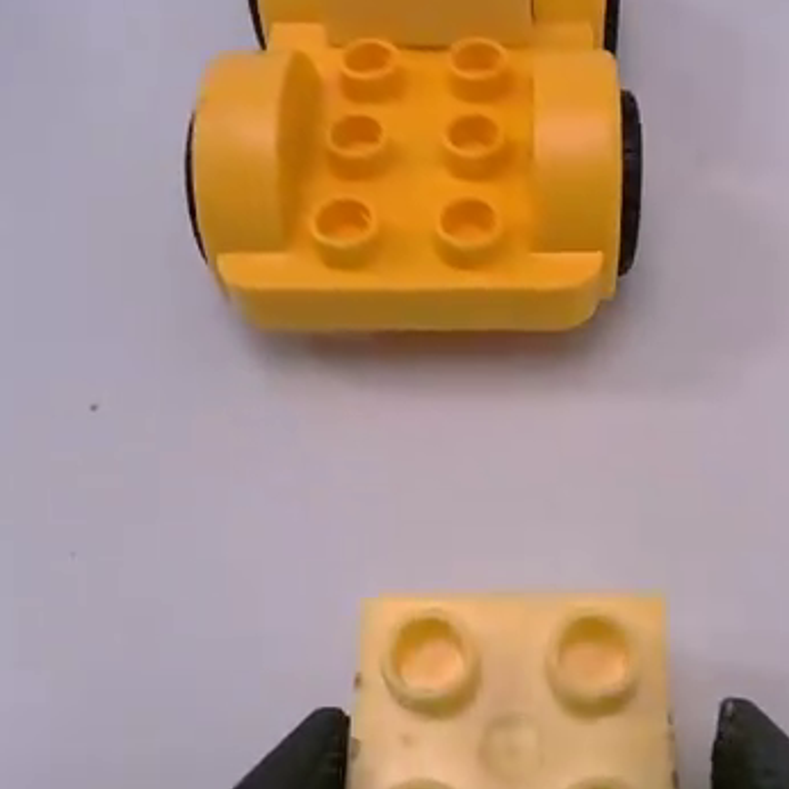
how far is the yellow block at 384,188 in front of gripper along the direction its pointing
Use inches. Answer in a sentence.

The gripper's remaining advance to be level with the yellow block at 384,188 is 2.1 in.

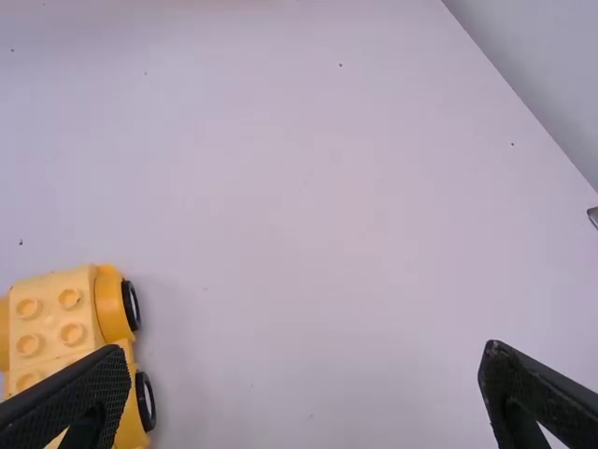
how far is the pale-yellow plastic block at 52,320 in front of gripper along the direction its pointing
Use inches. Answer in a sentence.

The gripper's remaining advance to be level with the pale-yellow plastic block at 52,320 is 2.1 in.

